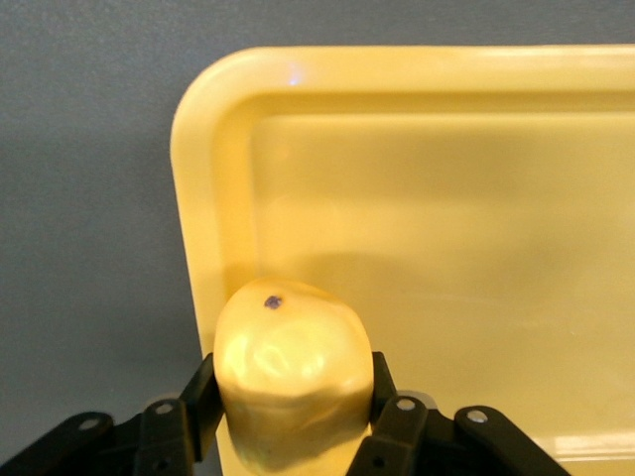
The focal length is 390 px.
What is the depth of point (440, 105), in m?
0.15
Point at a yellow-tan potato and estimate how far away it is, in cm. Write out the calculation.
Pixel: (292, 376)
Edges: (217, 378), (373, 372)
Span in pixels = √((373 - 217)² + (378 - 372)²) = 156 px
Real span ≈ 5.2 cm
Distance = focal length · real span / span in pixels = 390 · 5.2 / 156 = 13.0 cm
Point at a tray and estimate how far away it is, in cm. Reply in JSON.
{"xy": [426, 197], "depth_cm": 17.6}
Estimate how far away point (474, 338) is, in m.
0.21
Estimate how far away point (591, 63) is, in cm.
13.7
